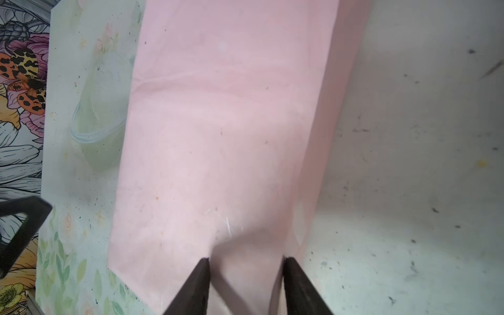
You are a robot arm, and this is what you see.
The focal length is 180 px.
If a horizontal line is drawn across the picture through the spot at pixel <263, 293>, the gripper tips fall above it.
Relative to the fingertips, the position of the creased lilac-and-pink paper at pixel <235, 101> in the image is higher.
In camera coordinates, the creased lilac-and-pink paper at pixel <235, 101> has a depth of 89 millimetres.
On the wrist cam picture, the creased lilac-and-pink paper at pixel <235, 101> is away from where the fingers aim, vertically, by 75 millimetres up.
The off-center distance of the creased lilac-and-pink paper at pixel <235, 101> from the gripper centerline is 5 millimetres to the left.
